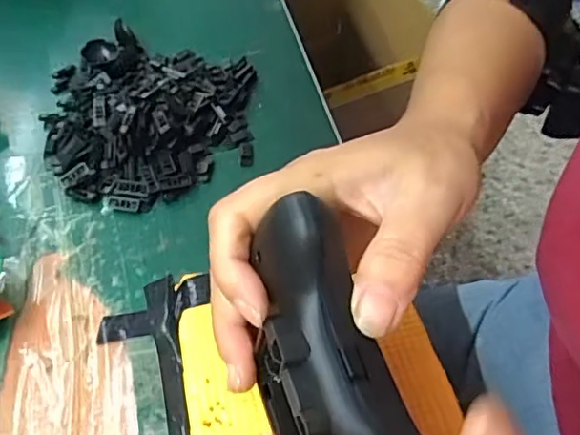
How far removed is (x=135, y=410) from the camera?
27.7cm

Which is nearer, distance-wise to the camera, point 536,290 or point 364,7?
point 536,290

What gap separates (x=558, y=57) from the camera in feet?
1.139

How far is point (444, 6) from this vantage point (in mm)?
354

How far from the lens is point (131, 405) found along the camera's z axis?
10.98 inches

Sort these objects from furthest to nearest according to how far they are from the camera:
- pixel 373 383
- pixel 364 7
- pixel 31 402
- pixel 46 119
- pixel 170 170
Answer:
pixel 364 7
pixel 46 119
pixel 170 170
pixel 31 402
pixel 373 383

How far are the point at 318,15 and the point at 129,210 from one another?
951mm

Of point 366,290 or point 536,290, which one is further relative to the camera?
point 536,290

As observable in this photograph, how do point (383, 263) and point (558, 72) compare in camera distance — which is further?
point (558, 72)

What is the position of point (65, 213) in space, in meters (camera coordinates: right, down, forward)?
(-0.139, -0.002, 0.358)

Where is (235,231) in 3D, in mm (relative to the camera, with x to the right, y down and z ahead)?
(-20, 5, 209)

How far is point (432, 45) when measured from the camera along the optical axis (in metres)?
0.322

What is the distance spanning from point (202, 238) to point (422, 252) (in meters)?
0.177

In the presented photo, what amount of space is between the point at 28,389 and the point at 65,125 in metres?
0.191

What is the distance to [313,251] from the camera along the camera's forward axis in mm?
192

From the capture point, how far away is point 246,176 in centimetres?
38.5

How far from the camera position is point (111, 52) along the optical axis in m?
0.438

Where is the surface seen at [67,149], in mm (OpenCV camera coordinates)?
(-144, -43, 379)

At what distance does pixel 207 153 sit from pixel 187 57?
0.328 ft

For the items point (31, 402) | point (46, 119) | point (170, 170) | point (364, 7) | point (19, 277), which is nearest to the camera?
point (31, 402)

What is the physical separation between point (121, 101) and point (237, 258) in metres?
0.224

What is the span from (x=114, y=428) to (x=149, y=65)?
0.863 feet

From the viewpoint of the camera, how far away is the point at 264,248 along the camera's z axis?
0.203 meters
